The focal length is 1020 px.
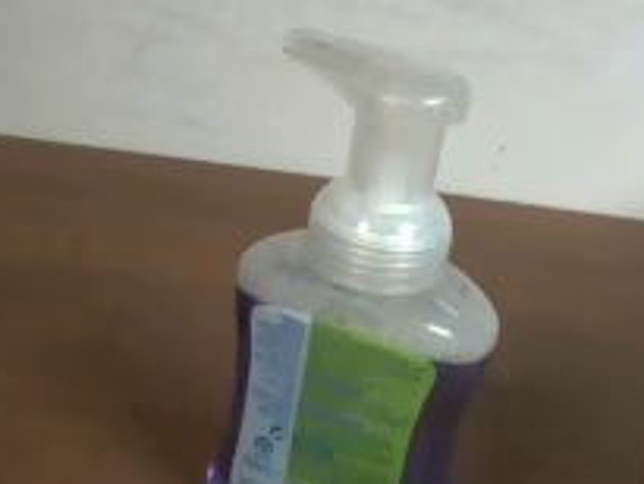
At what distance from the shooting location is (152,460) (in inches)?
14.68

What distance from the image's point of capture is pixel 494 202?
2.101 feet

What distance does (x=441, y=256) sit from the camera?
0.301m

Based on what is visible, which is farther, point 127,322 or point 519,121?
point 519,121

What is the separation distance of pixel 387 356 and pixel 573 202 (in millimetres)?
387

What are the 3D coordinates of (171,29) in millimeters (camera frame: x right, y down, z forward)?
(-88, -122, 594)

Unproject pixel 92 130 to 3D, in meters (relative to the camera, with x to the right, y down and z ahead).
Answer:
(-0.140, -0.067, 0.621)

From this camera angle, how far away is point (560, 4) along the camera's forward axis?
590mm

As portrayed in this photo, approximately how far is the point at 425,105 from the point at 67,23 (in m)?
0.367

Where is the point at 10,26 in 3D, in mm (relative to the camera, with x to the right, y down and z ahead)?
(-181, -124, 592)

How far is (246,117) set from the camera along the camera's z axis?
0.620 m

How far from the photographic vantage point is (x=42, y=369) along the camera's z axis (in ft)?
1.354

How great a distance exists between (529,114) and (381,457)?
35.7 cm

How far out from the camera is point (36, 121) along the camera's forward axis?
0.619m

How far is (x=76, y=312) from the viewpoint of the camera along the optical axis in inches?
17.95

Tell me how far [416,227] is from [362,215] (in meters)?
0.016

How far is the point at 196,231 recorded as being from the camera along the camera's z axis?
0.545 metres

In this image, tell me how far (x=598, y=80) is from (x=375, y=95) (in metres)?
0.364

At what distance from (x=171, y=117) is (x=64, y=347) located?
225mm
